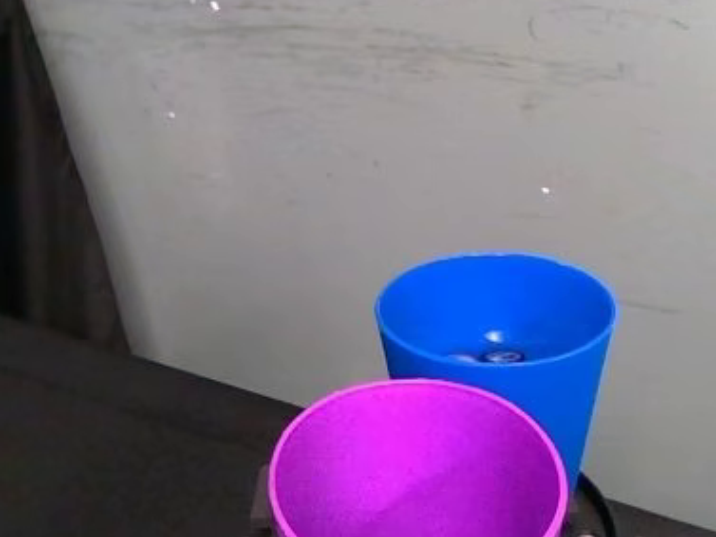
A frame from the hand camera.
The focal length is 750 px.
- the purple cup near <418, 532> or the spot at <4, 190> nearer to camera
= purple cup near <418, 532>
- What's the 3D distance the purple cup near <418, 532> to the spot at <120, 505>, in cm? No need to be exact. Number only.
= 27
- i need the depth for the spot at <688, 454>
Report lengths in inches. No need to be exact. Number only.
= 25
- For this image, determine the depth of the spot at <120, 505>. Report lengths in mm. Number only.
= 389
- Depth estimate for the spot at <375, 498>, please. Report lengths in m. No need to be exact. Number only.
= 0.16
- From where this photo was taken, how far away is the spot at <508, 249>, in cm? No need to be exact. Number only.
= 64
